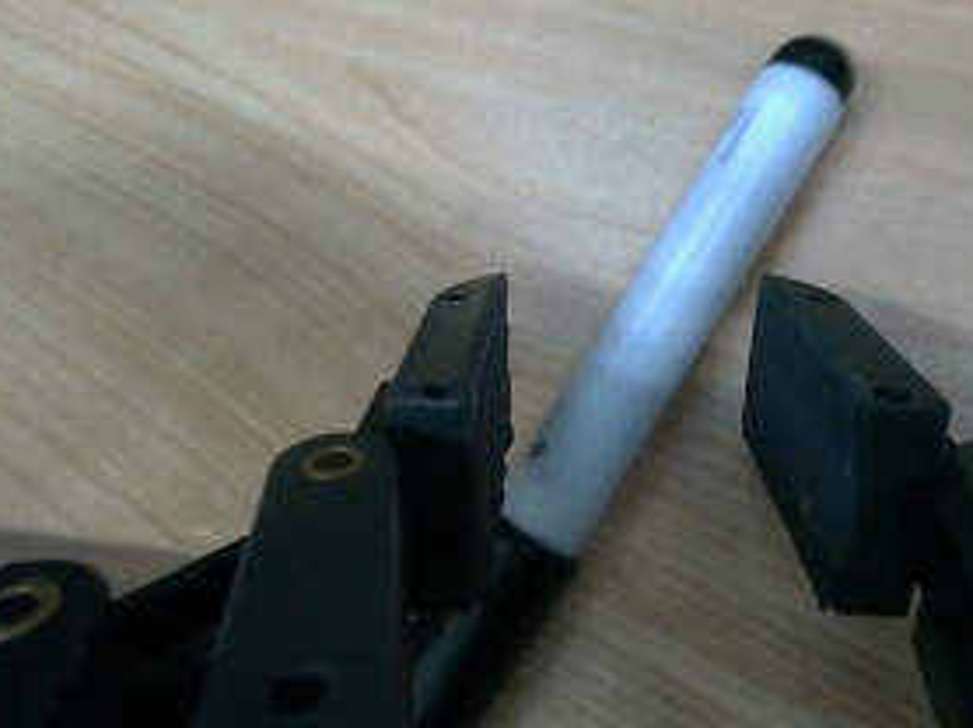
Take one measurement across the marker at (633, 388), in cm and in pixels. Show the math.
Real size ≈ 1.3 cm
Endpoints: (585, 360), (663, 406)
Size in pixels = √((663 − 585)² + (406 − 360)²) = 91 px
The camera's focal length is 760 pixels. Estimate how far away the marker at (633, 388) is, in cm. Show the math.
Depth = focal length × real size / size in pixels = 760 × 1.3 / 91 = 10.9 cm
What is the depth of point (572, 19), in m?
0.151
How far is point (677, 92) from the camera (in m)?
0.139
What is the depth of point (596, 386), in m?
0.111
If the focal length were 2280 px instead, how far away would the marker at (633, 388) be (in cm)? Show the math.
Depth = focal length × real size / size in pixels = 2280 × 1.3 / 91 = 32.6 cm
